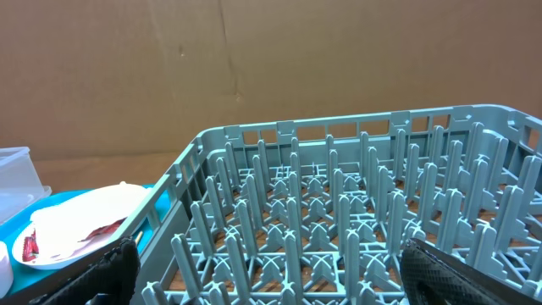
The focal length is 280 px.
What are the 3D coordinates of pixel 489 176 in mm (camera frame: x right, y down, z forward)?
(316, 37, 390)

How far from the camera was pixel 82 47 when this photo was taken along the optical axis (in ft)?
1.993

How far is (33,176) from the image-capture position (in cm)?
53.2

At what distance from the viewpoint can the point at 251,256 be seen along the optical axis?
0.317 metres

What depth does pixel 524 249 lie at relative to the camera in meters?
0.280

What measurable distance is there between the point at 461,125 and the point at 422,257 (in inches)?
17.28

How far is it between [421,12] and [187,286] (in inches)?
22.29

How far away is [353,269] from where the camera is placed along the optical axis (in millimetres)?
241

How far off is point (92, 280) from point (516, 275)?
0.341 m

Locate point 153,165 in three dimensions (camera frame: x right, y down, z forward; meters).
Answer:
(-0.263, 0.033, 0.630)

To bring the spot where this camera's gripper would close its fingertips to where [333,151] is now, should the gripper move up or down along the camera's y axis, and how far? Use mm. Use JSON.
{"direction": "up", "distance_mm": 35}

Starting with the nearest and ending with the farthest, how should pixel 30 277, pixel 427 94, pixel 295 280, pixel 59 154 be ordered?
pixel 295 280 → pixel 30 277 → pixel 427 94 → pixel 59 154

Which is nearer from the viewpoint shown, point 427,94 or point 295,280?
point 295,280

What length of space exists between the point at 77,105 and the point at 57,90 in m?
0.057

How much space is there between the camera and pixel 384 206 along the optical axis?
33.0 centimetres

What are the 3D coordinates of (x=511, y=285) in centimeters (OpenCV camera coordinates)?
(22.0, 12.1, 24.8)

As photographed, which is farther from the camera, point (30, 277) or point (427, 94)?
point (427, 94)

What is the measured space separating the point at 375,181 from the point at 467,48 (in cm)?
34.4

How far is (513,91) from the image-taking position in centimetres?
52.1

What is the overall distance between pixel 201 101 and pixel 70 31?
319mm

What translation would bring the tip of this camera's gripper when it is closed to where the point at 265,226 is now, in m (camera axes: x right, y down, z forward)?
(-0.004, 0.069, 0.283)

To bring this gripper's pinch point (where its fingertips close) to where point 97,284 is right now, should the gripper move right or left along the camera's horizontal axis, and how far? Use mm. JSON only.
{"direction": "left", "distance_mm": 46}

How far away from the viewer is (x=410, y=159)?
1.182ft

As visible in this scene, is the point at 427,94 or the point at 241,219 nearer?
the point at 241,219

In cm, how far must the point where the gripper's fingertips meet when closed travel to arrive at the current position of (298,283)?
18.5

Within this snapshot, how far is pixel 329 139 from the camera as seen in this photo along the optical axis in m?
0.457

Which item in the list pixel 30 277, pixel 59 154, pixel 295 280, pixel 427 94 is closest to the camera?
pixel 295 280
